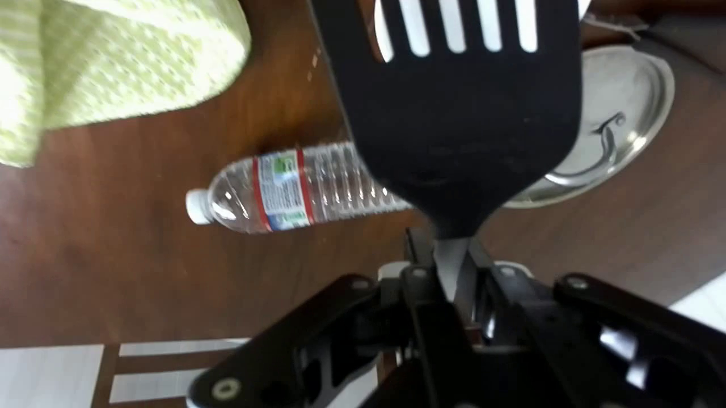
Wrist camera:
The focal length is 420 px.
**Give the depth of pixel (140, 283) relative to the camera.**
47.2 centimeters

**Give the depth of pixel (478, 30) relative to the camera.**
11.4 centimeters

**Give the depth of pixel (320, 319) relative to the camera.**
10.3 centimeters

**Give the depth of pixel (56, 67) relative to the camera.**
26.4 centimeters

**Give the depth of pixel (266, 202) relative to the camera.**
31.7 centimeters

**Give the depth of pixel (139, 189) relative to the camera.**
36.4 centimeters

